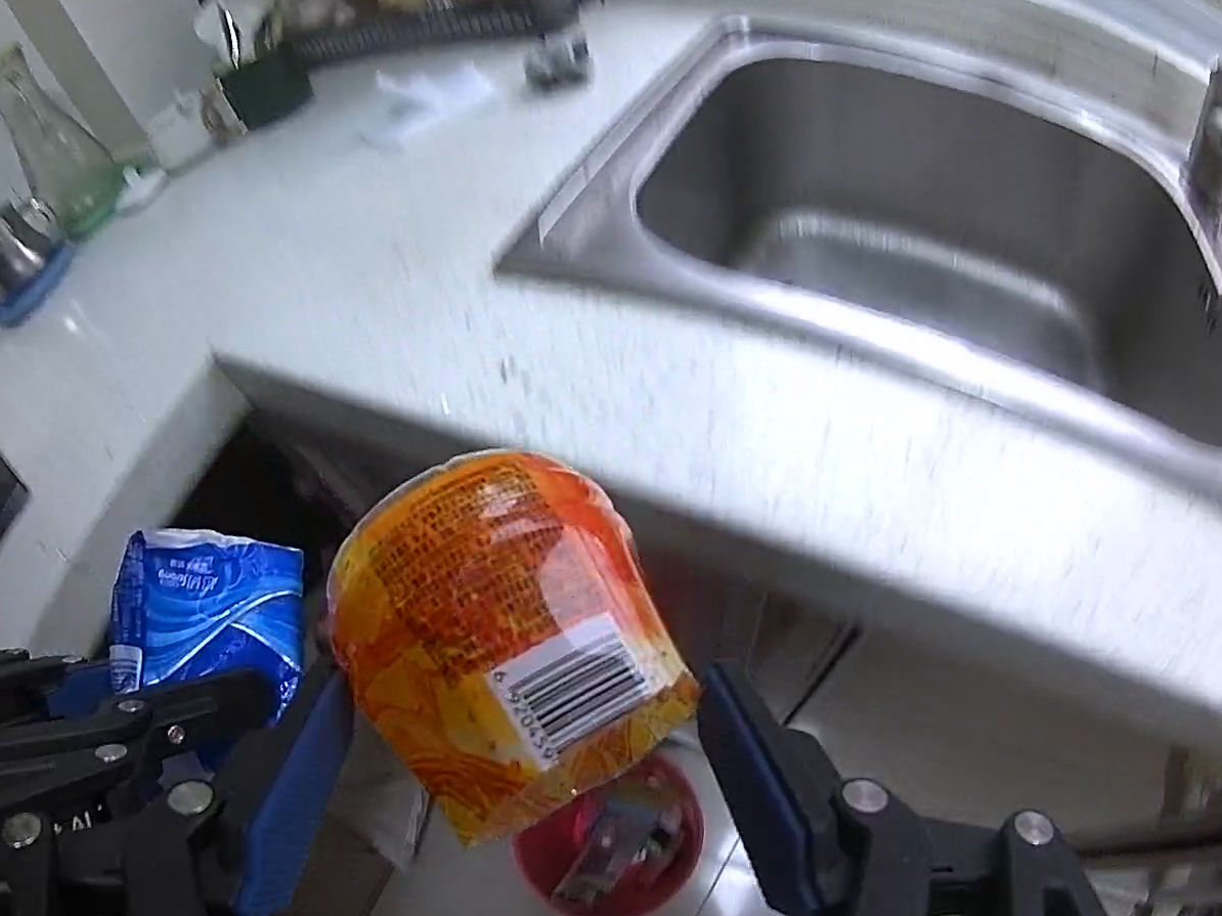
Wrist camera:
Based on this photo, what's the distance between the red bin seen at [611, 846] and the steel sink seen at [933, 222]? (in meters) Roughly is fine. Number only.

0.81

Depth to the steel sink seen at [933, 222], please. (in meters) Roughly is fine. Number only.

0.43

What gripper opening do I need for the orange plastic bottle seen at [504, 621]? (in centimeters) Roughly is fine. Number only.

6

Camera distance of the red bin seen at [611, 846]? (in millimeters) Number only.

728

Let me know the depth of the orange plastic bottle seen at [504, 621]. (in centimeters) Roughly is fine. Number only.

10

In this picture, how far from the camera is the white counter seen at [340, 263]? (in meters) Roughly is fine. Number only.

0.32

